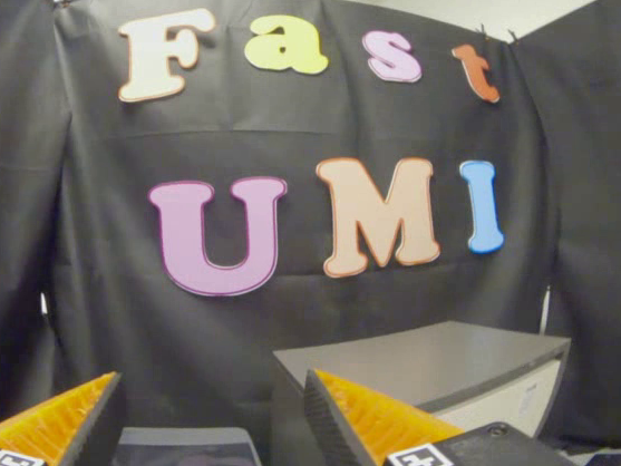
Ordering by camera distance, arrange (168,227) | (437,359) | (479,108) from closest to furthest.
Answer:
(437,359)
(168,227)
(479,108)

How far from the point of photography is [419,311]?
0.690 m

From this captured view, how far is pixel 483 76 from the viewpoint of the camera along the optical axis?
808mm

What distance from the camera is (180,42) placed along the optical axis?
617 millimetres

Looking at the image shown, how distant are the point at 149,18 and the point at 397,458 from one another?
34.47 inches

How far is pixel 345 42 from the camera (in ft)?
2.334

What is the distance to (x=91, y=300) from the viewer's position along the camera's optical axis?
52.6 centimetres

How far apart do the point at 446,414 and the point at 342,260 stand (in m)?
0.403

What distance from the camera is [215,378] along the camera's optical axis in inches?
22.72

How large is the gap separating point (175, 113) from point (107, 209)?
9.35 inches

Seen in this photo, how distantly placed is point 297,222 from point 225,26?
0.501 m

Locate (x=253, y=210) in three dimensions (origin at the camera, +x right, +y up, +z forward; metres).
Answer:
(-0.096, 0.045, 0.618)

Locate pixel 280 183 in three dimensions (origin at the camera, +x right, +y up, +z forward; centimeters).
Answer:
(-5.1, 10.0, 63.5)

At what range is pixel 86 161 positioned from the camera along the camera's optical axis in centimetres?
54.4

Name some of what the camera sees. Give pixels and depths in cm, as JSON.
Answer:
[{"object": "grey-topped white cabinet", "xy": [450, 369], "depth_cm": 35.4}]

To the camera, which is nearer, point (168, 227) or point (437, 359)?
point (437, 359)

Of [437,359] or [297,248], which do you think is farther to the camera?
[297,248]

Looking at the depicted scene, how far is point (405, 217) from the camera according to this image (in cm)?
69.5
